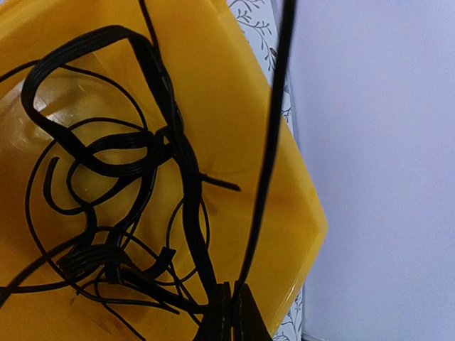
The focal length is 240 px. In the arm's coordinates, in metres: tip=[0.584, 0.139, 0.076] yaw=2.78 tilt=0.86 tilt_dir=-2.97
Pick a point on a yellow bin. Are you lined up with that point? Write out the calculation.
Yellow bin: at (222, 88)
Going straight down, the gripper lands at: (166, 258)
Error right in the image ≈ -0.008 m (measured in the arm's xy plane; from this camera angle, the point appears right of the landing spot)
Error up in the image ≈ 0.080 m
Image right, in the arm's axes = (cos(yaw), sin(yaw)) = (cos(2.78), sin(2.78)) = (-0.935, 0.354)
Image up, in the arm's axes = (-sin(yaw), cos(yaw)) = (-0.354, -0.935)
Move = error right * image right + error up * image up = -0.008 * (-0.935, 0.354) + 0.080 * (-0.354, -0.935) = (-0.021, -0.078) m
New position = tip + move = (0.584, 0.139) + (-0.021, -0.078) = (0.563, 0.061) m
Length of the move = sqrt((-0.021)^2 + (-0.078)^2) = 0.081 m
Lined up (within 0.02 m)? 0.081 >= 0.02, so no
